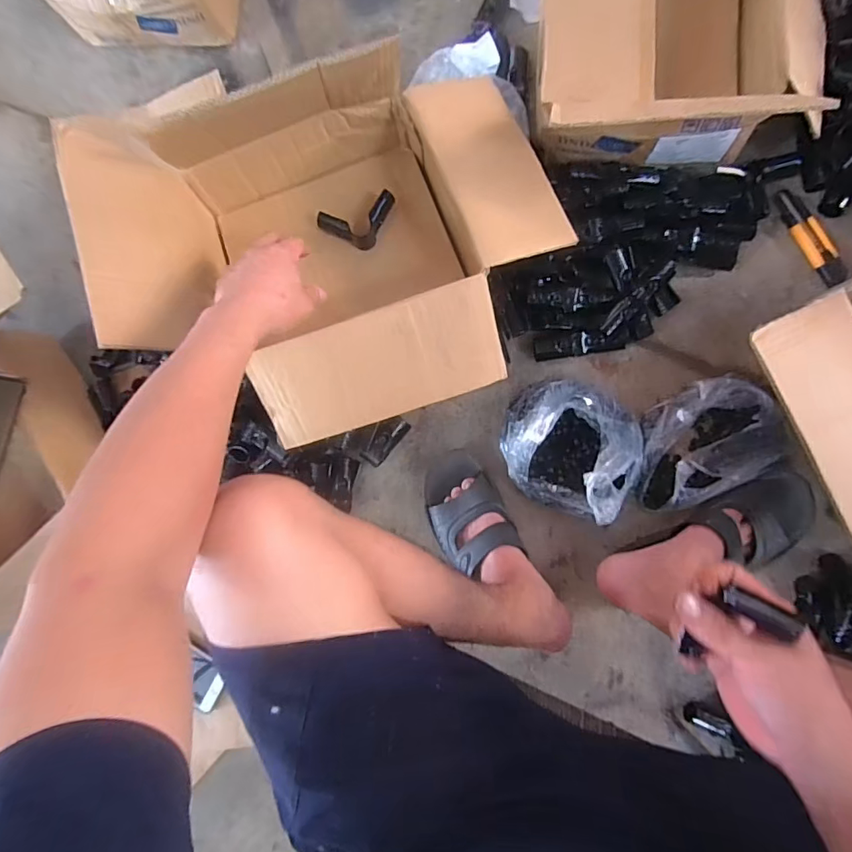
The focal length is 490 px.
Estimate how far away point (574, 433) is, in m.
0.57
